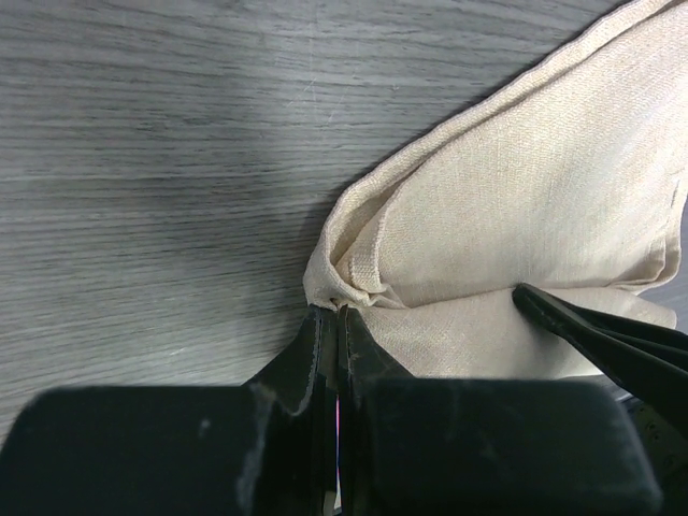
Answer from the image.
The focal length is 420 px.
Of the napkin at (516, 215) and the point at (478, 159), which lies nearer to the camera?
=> The point at (478, 159).
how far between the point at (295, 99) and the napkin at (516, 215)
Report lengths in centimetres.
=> About 11.2 centimetres.
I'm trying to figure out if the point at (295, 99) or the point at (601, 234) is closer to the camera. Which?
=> The point at (295, 99).
